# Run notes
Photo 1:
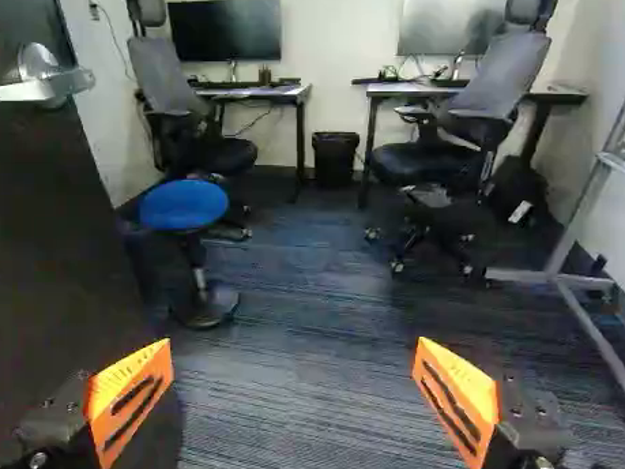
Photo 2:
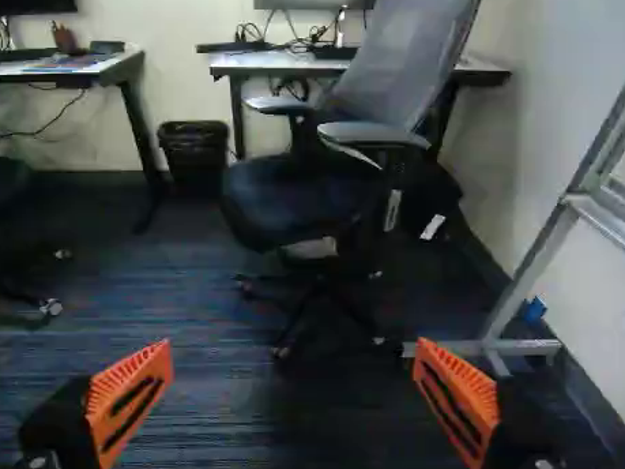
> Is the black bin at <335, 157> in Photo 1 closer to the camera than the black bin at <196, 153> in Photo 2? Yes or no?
no
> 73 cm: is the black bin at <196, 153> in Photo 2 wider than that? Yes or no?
no
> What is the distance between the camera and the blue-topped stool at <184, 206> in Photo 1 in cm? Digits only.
114
